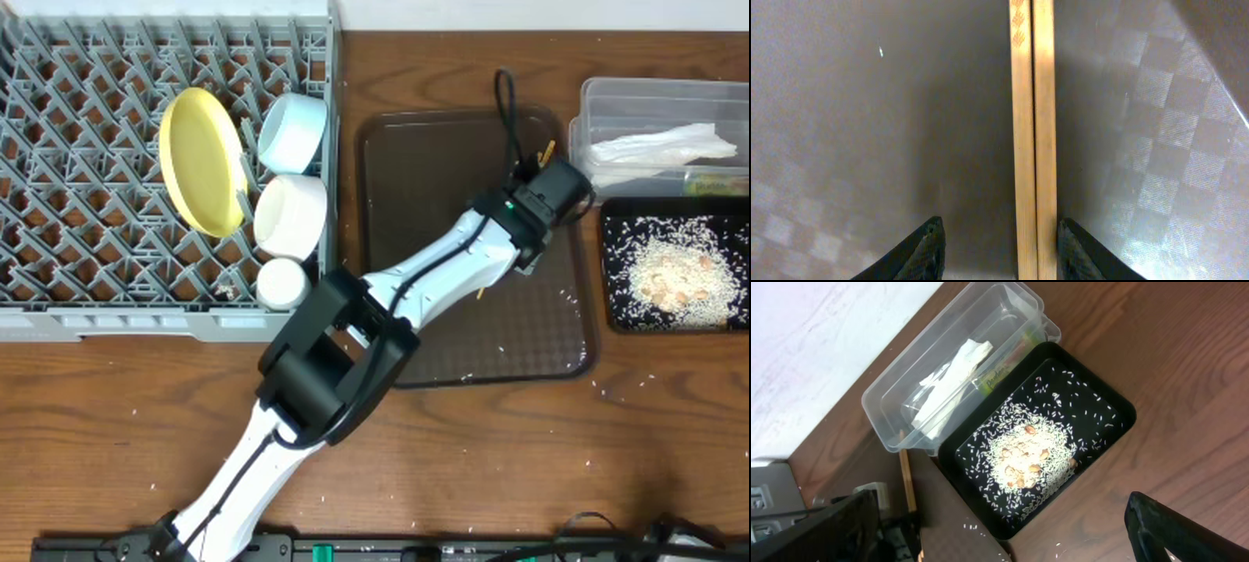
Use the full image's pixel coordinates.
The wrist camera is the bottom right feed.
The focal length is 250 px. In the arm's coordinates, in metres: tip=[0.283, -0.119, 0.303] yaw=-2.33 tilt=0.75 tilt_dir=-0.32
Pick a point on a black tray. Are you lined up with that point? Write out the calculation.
Black tray: at (1117, 406)
Spot straight below the gripper: (1075, 489)
Offset right in the image ≈ 0.068 m
Offset up in the image ≈ 0.118 m
Image right, in the arm's axes = (cos(yaw), sin(yaw)) = (cos(-2.33), sin(-2.33)) = (-0.688, -0.725)
Image up, in the arm's axes = (-sin(yaw), cos(yaw)) = (0.725, -0.688)
Move = offset right × image right + offset up × image up = 0.068 × (-0.688, -0.725) + 0.118 × (0.725, -0.688) = (0.039, -0.130) m
New position = tip + move = (0.283, -0.119) + (0.039, -0.130) = (0.322, -0.249) m
Length of the move = √(0.039² + (-0.130)²) = 0.136 m
Lined up (within 0.02 m)? 0.136 ≥ 0.02, so no
